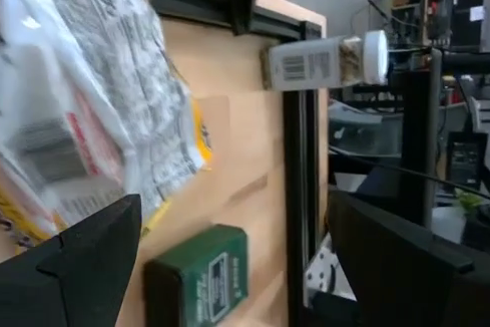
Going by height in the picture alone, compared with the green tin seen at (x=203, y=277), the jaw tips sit higher.
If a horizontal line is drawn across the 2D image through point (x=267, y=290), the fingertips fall above it.
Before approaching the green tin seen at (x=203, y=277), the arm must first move 1.2 cm left and 9.3 cm down.
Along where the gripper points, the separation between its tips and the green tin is 7.2 cm.
